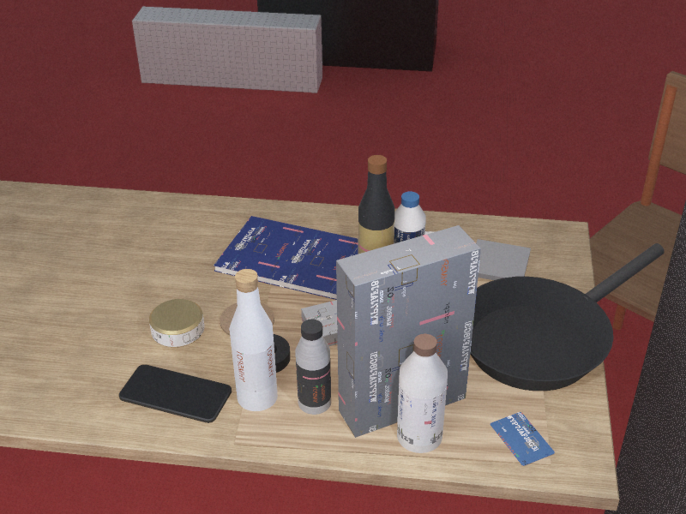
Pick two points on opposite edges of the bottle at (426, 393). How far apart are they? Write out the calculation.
Physical span ≈ 6.2 cm
Edge pixels: (399, 392), (445, 394)
Apparent span = √((445 − 399)² + (394 − 392)²) = 46 px
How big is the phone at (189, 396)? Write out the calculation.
Physical span ≈ 15.6 cm
Edge pixels: (127, 381), (223, 405)
Apparent span = √((223 − 127)² + (405 − 381)²) = 99 px
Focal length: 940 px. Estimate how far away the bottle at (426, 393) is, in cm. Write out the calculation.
Distance = focal length × physical span / apparent span = 940 × 6.2 / 46 = 126.7 cm
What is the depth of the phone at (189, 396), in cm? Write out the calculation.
Distance = focal length × physical span / apparent span = 940 × 15.6 / 99 = 148.1 cm
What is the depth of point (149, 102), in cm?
402.9
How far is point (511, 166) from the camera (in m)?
3.605
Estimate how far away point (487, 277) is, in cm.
161.1
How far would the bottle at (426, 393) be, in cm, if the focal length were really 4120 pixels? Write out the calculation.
Distance = focal length × physical span / apparent span = 4120 × 6.2 / 46 = 555.3 cm
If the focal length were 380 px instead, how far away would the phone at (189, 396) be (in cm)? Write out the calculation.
Distance = focal length × physical span / apparent span = 380 × 15.6 / 99 = 59.9 cm
